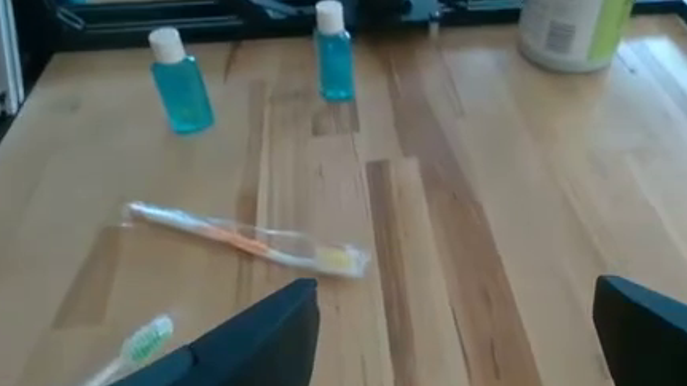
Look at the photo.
is the point at (x=569, y=345) behind the point at (x=109, y=212) depth-wise no
is the point at (x=252, y=299) behind the point at (x=32, y=45) depth-wise no
the depth at the point at (x=310, y=200)? Report lengths in inches. roughly 16.3 inches
